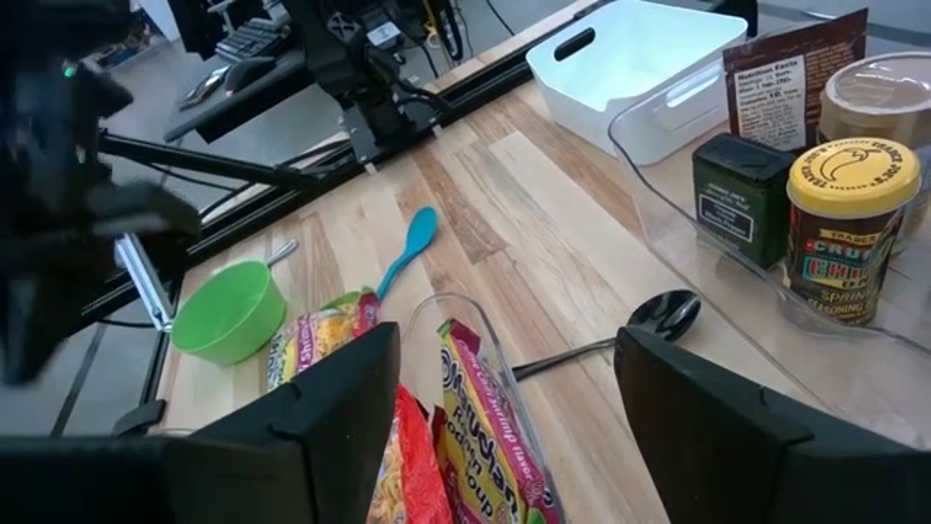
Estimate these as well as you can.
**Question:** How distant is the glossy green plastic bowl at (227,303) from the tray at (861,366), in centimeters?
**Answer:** Around 56 cm

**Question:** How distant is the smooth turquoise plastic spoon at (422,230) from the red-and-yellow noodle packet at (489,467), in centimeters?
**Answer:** Around 33 cm

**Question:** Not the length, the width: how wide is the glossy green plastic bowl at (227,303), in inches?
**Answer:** Around 4 in

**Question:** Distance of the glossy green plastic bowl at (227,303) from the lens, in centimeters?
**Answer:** Around 53 cm

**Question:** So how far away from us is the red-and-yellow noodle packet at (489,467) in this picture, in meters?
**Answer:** Around 0.22 m

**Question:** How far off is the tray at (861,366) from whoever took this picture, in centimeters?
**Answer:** Around 27 cm

